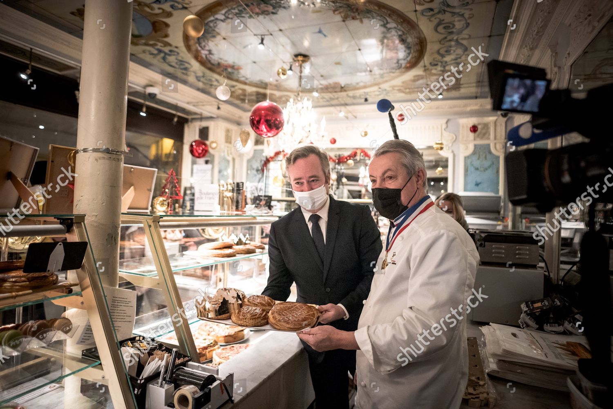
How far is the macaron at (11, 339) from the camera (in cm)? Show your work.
Edge pixels: (1, 337), (20, 344)
Real span ≈ 7.3 cm
Apparent span = sqrt((20 - 1)^2 + (344 - 337)^2) = 20 px
Focal length ≈ 350 px
Depth = focal length * real span / apparent span = 350 * 7.3 / 20 = 127.8 cm
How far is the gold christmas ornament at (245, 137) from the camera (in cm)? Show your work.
Edge pixels: (244, 129), (244, 147)
Real span ≈ 29.7 cm
Apparent span = 147 - 129 = 18 px
Depth = focal length * real span / apparent span = 350 * 29.7 / 18 = 577.5 cm
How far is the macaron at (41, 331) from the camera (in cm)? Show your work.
Edge pixels: (41, 320), (41, 341)
Real span ≈ 7.8 cm
Apparent span = 341 - 320 = 21 px
Depth = focal length * real span / apparent span = 350 * 7.8 / 21 = 130.0 cm
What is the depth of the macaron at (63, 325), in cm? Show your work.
Edge pixels: (54, 321), (72, 328)
Real span ≈ 7.7 cm
Apparent span = sqrt((72 - 54)^2 + (328 - 321)^2) = 19 px
Depth = focal length * real span / apparent span = 350 * 7.7 / 19 = 141.8 cm
